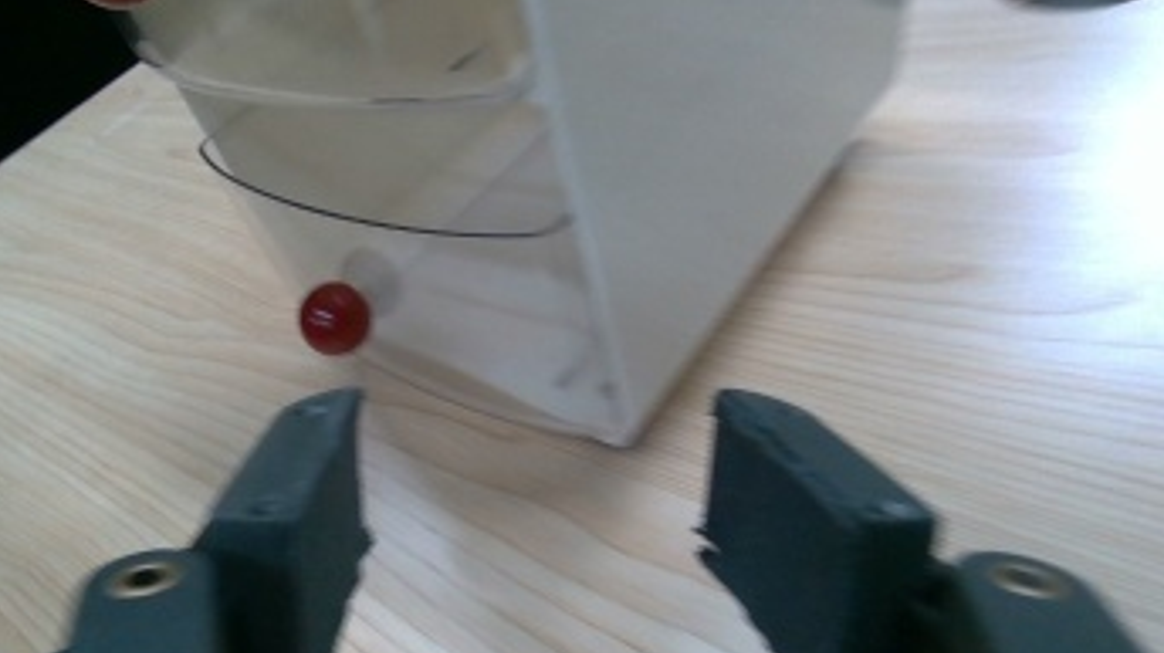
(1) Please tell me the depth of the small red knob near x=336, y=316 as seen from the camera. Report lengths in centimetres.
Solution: 17.5 cm
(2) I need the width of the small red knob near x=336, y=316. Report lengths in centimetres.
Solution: 1.7 cm
